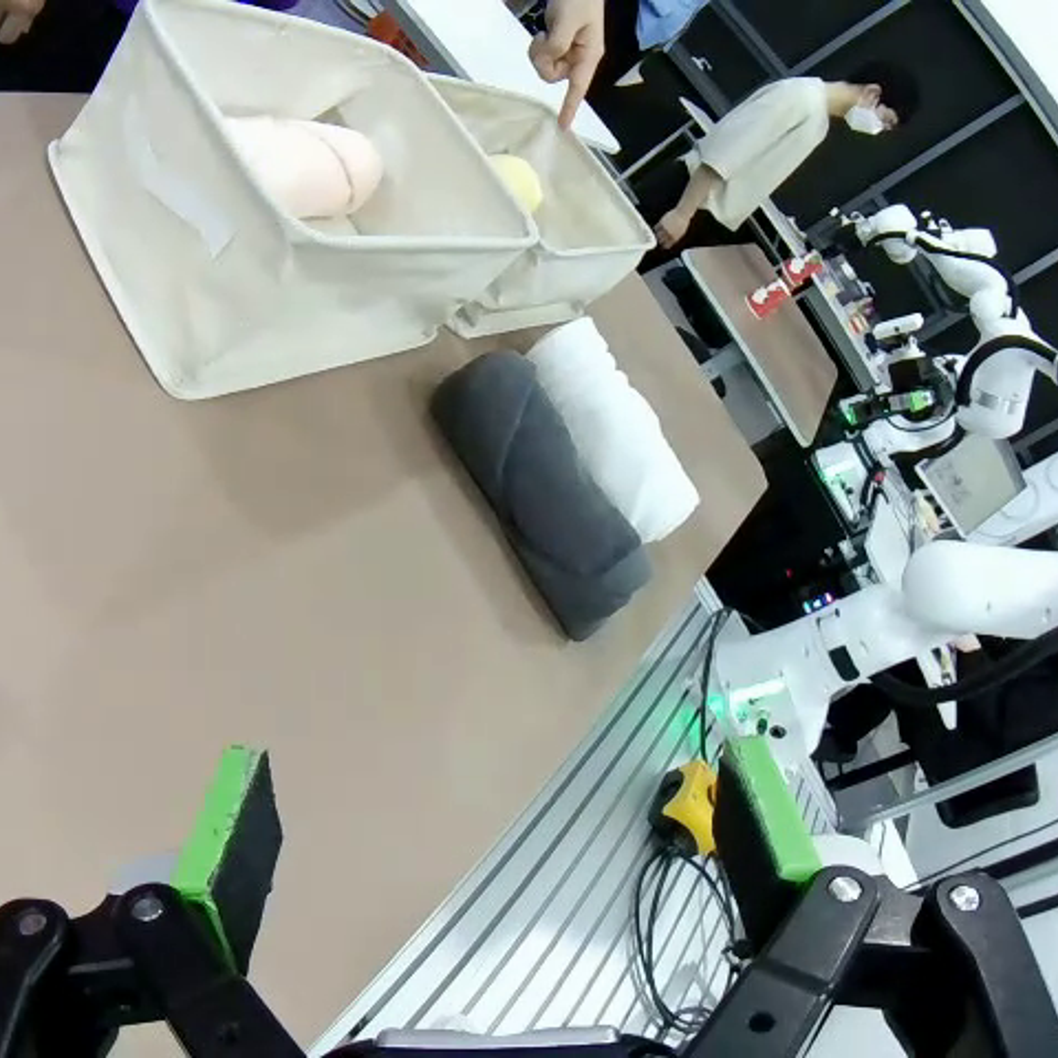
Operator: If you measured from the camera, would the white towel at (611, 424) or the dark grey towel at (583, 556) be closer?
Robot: the dark grey towel
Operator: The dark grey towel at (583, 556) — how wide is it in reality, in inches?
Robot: about 2.8 inches
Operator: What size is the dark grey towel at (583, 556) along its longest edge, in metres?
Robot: about 0.208 metres
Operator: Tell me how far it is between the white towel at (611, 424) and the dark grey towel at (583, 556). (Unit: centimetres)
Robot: about 16.9 centimetres
